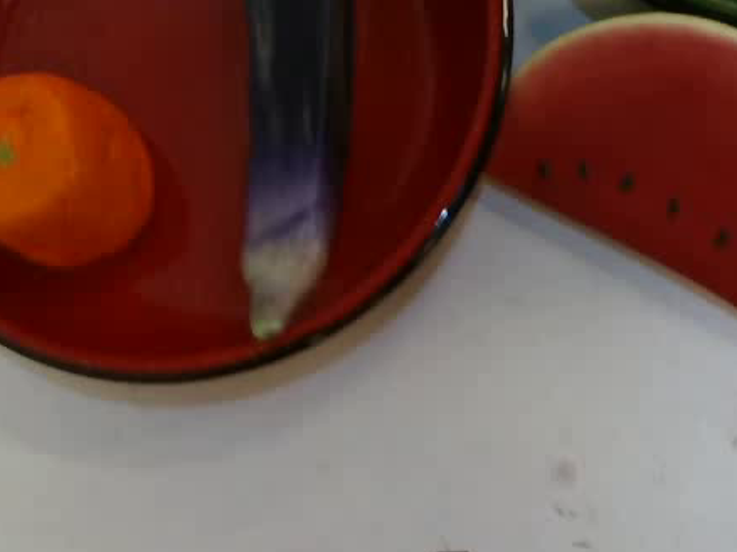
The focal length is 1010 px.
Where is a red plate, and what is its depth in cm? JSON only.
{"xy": [155, 312], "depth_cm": 38.0}
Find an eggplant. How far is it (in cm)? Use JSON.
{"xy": [300, 34], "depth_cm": 35.7}
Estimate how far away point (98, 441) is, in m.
0.382
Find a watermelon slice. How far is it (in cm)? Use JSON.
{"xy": [663, 130], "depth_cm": 32.7}
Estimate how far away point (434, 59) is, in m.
0.381
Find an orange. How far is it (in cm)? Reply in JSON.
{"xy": [58, 160], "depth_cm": 34.7}
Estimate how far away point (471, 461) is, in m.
0.363
